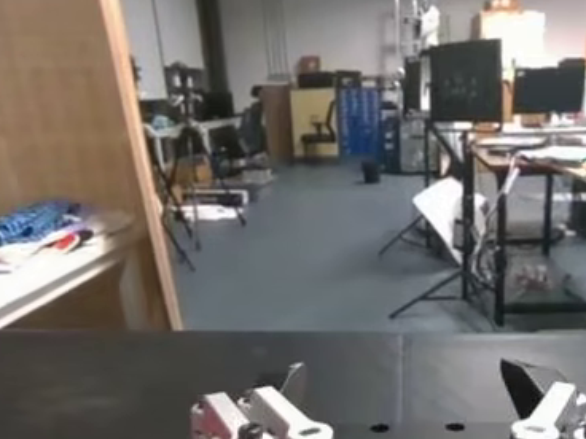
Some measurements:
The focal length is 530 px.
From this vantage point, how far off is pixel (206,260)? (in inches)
147.6in
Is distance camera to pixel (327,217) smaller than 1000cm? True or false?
true
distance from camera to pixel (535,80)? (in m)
3.620m
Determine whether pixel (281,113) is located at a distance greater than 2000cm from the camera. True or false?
false
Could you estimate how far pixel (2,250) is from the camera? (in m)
1.063m
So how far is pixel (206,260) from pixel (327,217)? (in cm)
126.9cm
